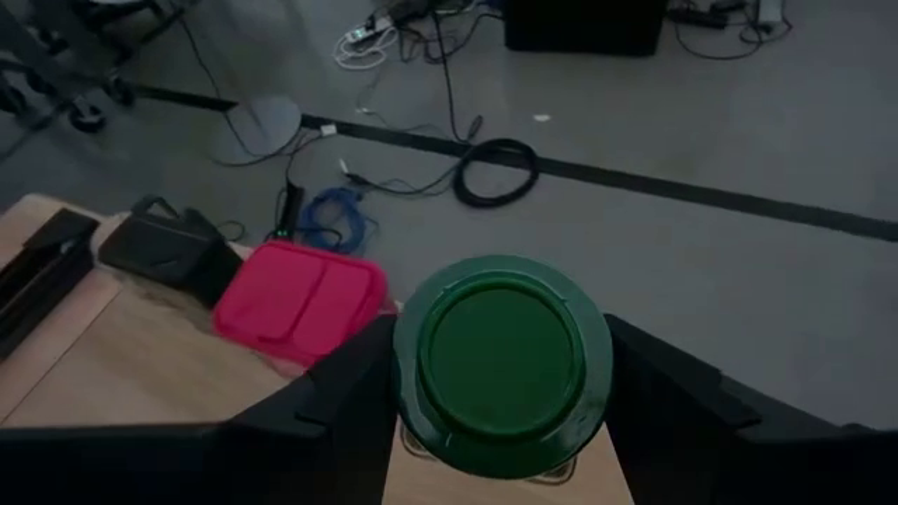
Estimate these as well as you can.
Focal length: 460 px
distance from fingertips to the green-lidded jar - 2.5 cm
